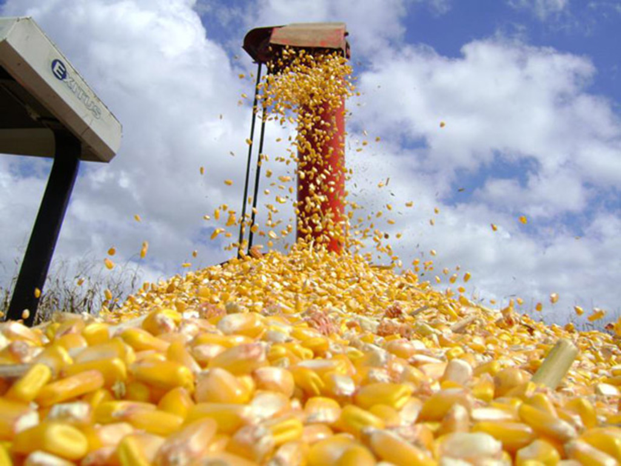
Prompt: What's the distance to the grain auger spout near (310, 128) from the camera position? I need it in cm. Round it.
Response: 230 cm

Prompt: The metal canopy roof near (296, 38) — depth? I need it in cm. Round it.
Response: 236 cm

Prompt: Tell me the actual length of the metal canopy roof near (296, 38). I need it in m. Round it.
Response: 0.31 m

